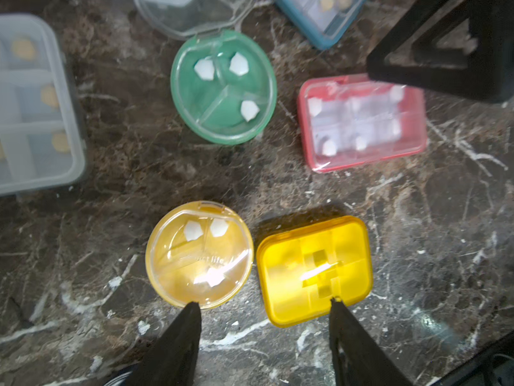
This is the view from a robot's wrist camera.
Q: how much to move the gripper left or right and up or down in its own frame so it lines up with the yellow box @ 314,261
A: Right 4.2 cm, then down 3.8 cm
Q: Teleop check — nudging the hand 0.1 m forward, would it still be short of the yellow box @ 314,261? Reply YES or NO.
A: NO
